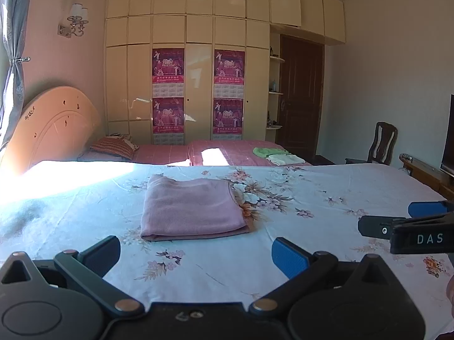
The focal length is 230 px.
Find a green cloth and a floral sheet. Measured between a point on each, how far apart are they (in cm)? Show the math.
Green cloth: at (263, 152), depth: about 197.3 cm
Floral sheet: at (62, 206), depth: about 59.7 cm
Gap in the image plane: about 101.9 cm
Depth gap = 197.3 - 59.7 = 137.6 cm
Distance = sqrt(gap in the image plane^2 + depth gap^2) = sqrt(101.9^2 + 137.6^2) = 171.2 cm
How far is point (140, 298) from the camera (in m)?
0.34
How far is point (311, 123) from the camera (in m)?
3.45
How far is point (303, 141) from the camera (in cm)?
354.7
